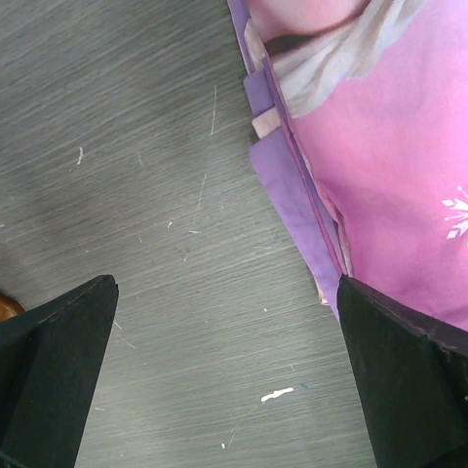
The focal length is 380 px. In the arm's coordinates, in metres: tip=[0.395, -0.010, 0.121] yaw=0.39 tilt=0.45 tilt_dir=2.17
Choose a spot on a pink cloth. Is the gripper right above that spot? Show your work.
Pink cloth: at (425, 150)
Spot straight below the gripper: (244, 195)
Gap right in the picture ≈ 0.095 m
Gap up in the picture ≈ 0.038 m
Picture right, in the arm's axes = (cos(yaw), sin(yaw)) = (cos(0.39), sin(0.39)) = (0.925, 0.380)
Picture up, in the arm's axes = (-sin(yaw), cos(yaw)) = (-0.380, 0.925)
Move = gap right × picture right + gap up × picture up = 0.095 × (0.925, 0.380) + 0.038 × (-0.380, 0.925) = (0.073, 0.071) m
Target = tip + move = (0.395, -0.010) + (0.073, 0.071) = (0.468, 0.061) m
Distance to move = √(0.073² + 0.071²) = 0.102 m
Lined up (within 0.02 m)? 0.102 ≥ 0.02, so no
